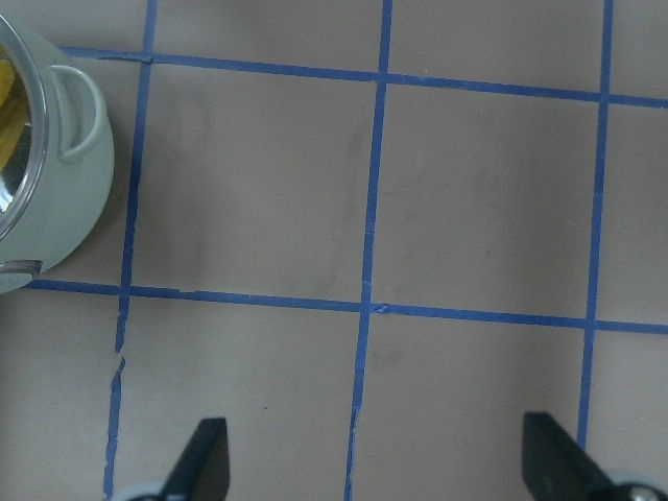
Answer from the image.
I want to know how far the spot at pixel (196, 45) is from the camera.

19.5 inches or so.

What's the range from the camera to the spot at pixel (176, 224)?

Somewhere near 19.4 inches.

i need the depth for the spot at pixel (462, 278)

I'd say 19.7 inches.

What distance separates the spot at pixel (335, 287) from the camera?

Roughly 19.6 inches.

Where along the depth axis is the spot at pixel (445, 201), counting from the camera?

The depth is 19.7 inches.

